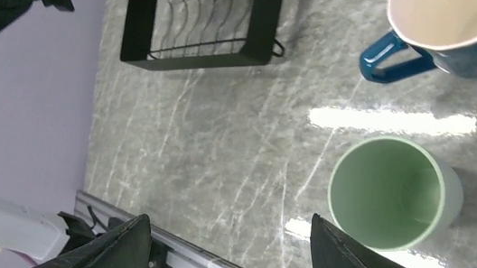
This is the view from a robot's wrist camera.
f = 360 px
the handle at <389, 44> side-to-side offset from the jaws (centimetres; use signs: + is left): -10.4
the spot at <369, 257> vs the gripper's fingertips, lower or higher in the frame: lower
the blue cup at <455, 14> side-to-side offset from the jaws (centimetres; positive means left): -16.8
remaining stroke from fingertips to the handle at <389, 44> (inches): 5.6
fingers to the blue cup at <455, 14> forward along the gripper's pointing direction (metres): 0.188
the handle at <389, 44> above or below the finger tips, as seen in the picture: above
